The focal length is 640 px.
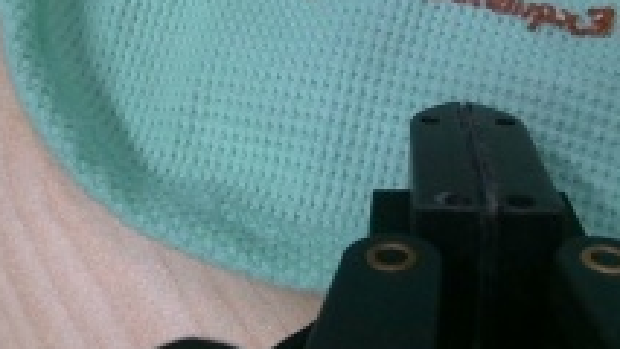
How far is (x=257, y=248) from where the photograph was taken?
9.7cm

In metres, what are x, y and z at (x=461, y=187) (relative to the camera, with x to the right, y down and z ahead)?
(0.018, 0.002, 0.074)

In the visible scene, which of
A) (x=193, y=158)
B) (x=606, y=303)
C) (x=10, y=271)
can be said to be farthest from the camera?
(x=10, y=271)

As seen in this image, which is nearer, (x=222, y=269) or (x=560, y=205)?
(x=560, y=205)

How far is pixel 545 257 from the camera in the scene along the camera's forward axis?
0.228 feet

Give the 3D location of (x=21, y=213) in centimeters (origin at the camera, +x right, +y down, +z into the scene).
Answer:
(-5.6, 0.7, 13.4)

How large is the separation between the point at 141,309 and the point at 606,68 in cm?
9.1

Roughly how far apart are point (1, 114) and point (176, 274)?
55 mm

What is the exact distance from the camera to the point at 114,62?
117mm

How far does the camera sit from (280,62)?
10.5 centimetres

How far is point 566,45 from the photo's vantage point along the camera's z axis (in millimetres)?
94

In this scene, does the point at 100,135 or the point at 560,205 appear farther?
the point at 100,135

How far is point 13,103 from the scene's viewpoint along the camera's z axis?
0.467ft

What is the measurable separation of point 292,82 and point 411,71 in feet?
0.06

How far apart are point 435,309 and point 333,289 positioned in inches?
0.42

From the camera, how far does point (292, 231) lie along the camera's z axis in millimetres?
97

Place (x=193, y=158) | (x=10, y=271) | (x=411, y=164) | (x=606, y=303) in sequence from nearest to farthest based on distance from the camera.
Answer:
(x=606, y=303)
(x=411, y=164)
(x=193, y=158)
(x=10, y=271)

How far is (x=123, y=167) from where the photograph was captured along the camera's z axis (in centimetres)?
10.6

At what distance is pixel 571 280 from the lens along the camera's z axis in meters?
0.06

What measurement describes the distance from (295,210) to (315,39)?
29 millimetres

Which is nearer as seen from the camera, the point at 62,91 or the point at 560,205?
the point at 560,205

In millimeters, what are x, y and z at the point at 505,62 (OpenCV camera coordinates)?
(31, -18, 96)

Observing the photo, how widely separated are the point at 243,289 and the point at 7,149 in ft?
0.22
